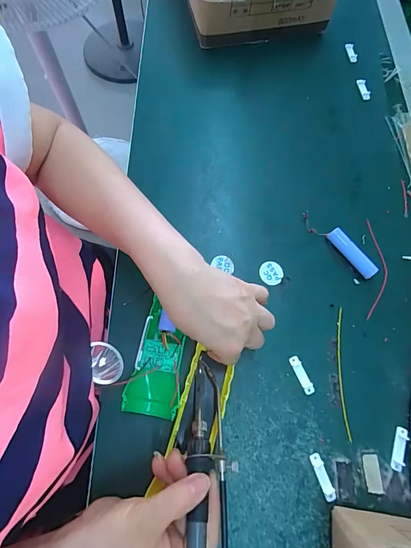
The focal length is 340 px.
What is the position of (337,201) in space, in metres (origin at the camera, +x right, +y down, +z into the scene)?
(0.171, -0.099, 0.430)

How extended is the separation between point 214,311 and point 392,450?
23.3 cm

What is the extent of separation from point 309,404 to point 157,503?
17.0 centimetres

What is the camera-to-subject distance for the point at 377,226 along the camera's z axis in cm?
42.2

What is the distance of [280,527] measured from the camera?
349 mm

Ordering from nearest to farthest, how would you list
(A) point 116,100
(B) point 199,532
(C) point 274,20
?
(B) point 199,532, (C) point 274,20, (A) point 116,100

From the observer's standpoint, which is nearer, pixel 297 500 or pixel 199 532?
pixel 199 532

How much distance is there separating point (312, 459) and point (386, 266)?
22.3cm

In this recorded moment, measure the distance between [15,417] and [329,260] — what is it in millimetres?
338

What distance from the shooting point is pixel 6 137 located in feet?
0.849

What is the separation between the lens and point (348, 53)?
495 mm

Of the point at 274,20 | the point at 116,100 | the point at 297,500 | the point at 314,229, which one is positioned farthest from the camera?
the point at 116,100

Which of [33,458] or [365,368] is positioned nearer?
[33,458]

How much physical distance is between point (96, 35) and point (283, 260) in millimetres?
1323

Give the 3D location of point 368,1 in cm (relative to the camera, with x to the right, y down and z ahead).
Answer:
(31.4, -52.5, 56.9)

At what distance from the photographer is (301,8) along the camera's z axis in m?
0.447

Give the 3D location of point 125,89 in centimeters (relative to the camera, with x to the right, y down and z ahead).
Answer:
(-35.6, -82.8, 139.1)

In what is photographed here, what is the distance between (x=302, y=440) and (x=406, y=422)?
10.9cm

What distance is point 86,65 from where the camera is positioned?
1326mm

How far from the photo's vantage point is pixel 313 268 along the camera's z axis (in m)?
0.407

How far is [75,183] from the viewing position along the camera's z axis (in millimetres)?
310

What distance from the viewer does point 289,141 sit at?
0.496m

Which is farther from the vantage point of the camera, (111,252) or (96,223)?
(111,252)
